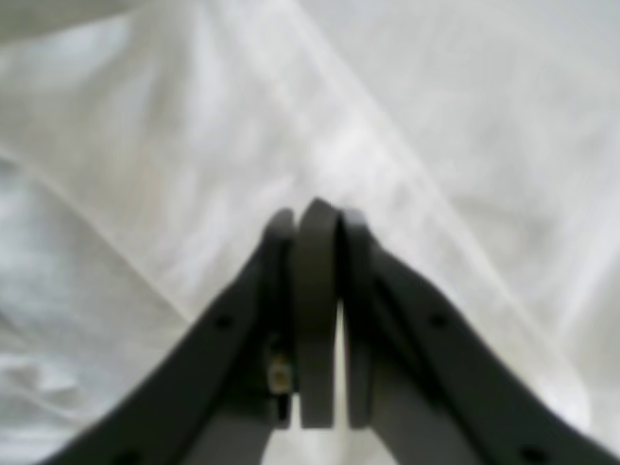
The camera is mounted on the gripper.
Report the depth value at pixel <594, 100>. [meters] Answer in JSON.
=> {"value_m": 0.159}
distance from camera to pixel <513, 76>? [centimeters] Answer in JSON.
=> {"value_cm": 15.8}
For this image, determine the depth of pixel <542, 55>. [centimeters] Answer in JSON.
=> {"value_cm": 15.7}
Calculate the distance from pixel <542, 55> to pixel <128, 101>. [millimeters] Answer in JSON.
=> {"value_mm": 124}
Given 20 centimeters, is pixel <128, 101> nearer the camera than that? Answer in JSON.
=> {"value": true}
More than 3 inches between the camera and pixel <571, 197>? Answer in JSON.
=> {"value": true}
